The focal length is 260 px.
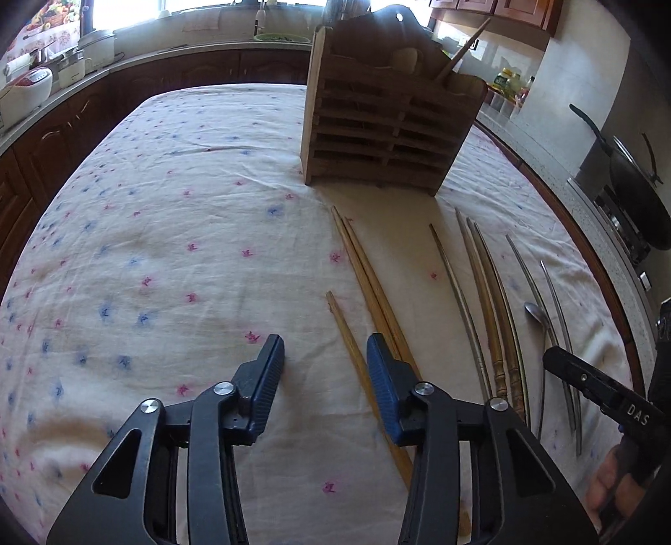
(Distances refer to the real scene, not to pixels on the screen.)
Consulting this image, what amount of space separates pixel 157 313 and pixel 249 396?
9.0 cm

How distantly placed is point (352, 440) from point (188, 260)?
143 millimetres

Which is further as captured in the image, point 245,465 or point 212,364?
point 212,364

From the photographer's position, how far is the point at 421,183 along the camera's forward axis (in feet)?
0.772

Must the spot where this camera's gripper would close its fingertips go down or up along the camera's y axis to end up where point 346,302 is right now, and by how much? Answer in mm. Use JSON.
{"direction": "up", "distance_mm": 19}

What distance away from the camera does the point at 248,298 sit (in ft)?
0.472

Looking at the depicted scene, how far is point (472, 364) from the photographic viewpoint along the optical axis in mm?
142

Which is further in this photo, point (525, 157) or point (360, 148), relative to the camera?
point (525, 157)

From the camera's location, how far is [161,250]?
0.496 ft

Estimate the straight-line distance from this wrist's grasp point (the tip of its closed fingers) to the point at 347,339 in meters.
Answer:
0.017

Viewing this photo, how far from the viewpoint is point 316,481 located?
93 mm

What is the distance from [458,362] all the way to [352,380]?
0.237 feet

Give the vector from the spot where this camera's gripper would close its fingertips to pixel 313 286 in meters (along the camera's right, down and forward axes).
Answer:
(-0.005, -0.028, 0.026)

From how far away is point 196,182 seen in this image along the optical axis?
19.7 cm

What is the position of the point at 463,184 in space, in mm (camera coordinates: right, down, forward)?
(180, -116, 282)

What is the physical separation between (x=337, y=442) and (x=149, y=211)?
0.207m

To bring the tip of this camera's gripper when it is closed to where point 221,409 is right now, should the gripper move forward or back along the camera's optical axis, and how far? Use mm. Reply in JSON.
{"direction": "back", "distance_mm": 63}

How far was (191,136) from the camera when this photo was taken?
249 millimetres

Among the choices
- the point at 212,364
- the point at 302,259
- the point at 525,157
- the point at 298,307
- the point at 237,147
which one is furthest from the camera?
the point at 525,157

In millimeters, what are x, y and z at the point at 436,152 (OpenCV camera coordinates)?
(105, -113, 203)

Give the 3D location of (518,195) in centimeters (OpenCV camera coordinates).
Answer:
(32.5, -13.3, 32.4)

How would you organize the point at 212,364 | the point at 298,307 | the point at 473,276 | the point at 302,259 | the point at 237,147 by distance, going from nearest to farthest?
the point at 212,364, the point at 298,307, the point at 302,259, the point at 473,276, the point at 237,147

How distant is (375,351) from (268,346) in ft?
0.154

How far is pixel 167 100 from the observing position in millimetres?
334

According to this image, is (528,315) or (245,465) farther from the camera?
(528,315)

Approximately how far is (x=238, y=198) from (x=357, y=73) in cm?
13.3

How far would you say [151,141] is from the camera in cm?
23.8
